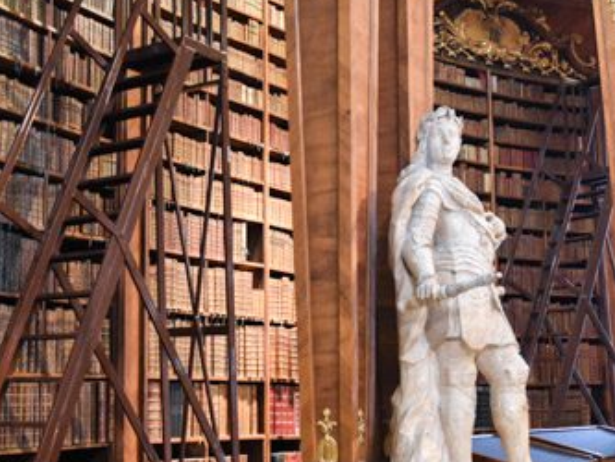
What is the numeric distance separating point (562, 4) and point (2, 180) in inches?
320

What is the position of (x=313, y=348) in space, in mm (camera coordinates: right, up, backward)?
(20, -449, -3781)

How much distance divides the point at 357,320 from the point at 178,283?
3.27 m

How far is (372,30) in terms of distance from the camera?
13.1ft

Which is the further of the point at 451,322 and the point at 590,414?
the point at 590,414

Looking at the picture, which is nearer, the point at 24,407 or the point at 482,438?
the point at 482,438

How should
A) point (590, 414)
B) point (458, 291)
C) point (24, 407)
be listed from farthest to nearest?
point (590, 414), point (24, 407), point (458, 291)

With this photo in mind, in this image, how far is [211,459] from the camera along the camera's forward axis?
678 cm

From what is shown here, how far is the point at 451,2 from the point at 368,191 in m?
6.99

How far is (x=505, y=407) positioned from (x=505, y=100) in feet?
24.0

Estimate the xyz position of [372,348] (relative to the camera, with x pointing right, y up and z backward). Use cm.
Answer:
(25, -45, -382)

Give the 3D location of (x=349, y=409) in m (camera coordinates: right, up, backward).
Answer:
(0.16, -0.67, -3.69)

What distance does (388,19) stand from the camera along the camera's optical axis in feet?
14.1

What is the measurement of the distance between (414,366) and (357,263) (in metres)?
0.44

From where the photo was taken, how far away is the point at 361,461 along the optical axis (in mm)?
3671

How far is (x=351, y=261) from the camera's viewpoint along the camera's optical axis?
148 inches

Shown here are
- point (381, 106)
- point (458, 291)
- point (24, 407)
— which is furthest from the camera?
point (24, 407)

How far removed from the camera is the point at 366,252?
3.83m

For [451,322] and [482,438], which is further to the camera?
[482,438]

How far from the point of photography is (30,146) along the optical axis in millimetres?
5761

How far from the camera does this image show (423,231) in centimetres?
368

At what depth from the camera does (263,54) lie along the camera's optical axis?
791 centimetres

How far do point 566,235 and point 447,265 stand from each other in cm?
713
